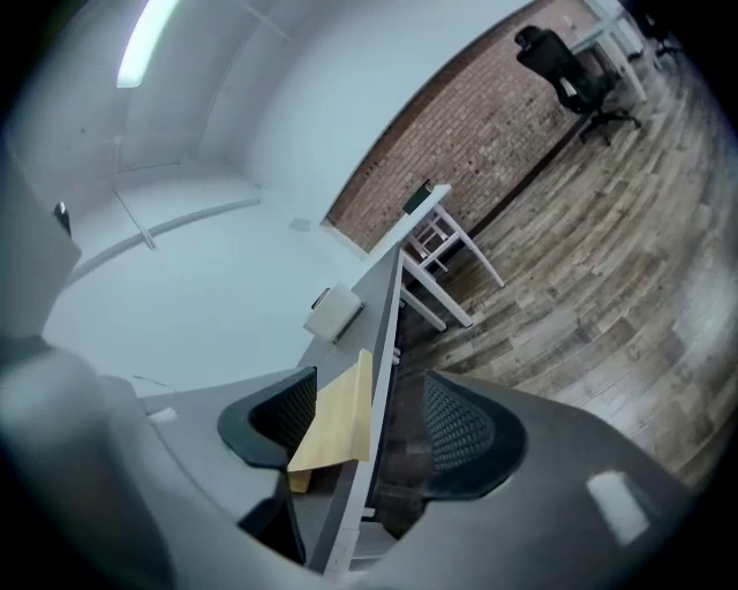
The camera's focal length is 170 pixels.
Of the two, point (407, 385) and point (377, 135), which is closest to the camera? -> point (407, 385)
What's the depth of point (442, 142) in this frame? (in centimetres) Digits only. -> 124
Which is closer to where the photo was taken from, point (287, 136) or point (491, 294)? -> point (491, 294)
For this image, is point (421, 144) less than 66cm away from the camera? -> No.
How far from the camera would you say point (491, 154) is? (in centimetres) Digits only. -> 119
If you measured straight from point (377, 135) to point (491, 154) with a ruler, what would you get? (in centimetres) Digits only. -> 108
